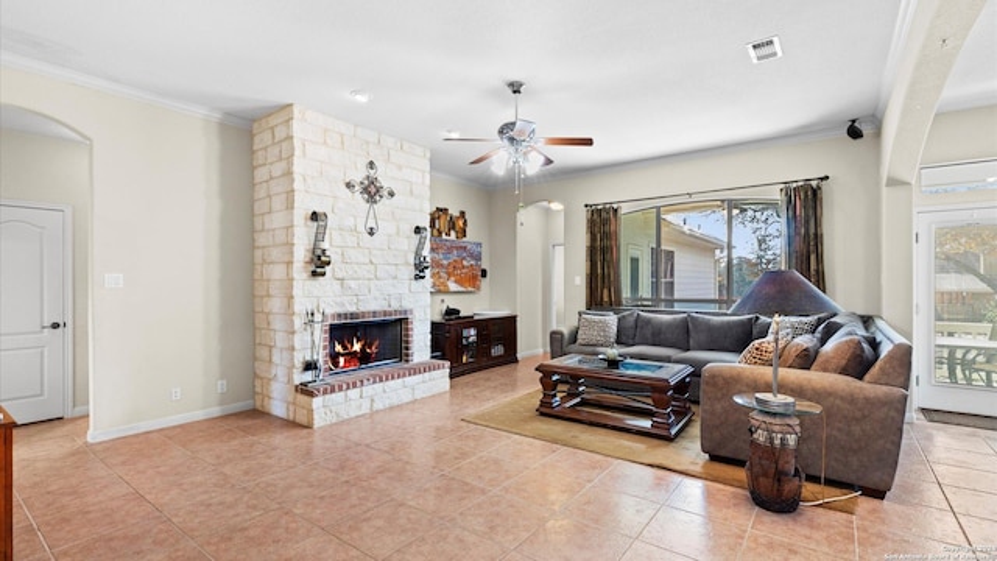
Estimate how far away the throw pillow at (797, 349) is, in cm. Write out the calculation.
Opposite edges: (781, 352), (818, 352)
Physical size ≈ 25.1 cm
Size in the image = 818 - 781 = 37 px
Focal length ≈ 460 px
Depth = focal length × physical size / size in the image = 460 × 25.1 / 37 = 312.1 cm
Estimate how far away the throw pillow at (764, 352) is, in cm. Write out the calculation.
Opposite edges: (737, 362), (791, 338)
Physical size ≈ 41.7 cm
Size in the image = √((791 - 737)² + (362 - 338)²) = 59 px
Depth = focal length × physical size / size in the image = 460 × 41.7 / 59 = 325.1 cm
